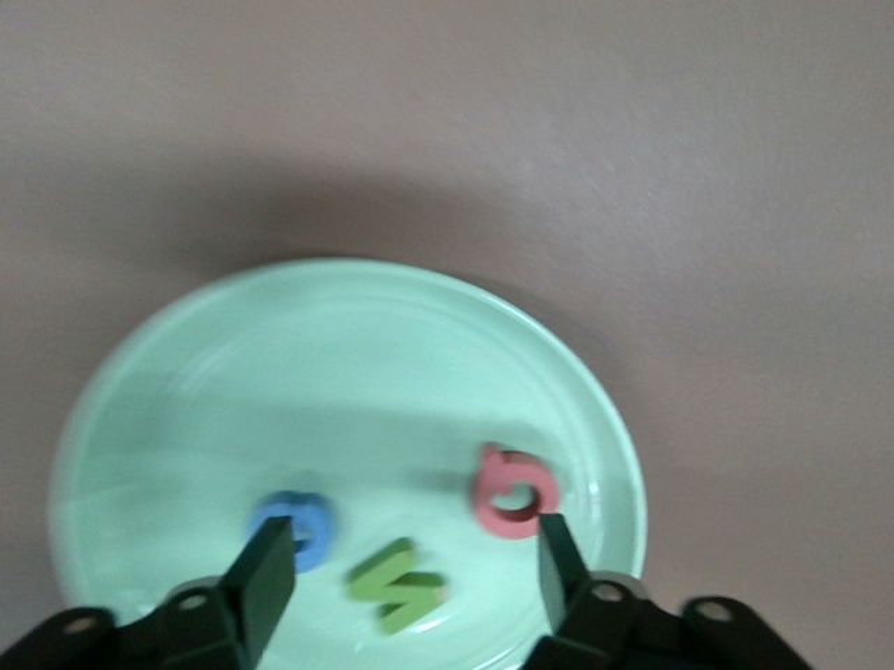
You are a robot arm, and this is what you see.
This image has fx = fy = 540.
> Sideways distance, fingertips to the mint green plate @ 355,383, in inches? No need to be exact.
Just about 1 inch to the left.
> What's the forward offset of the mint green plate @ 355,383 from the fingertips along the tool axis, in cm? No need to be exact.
Approx. 3 centimeters.
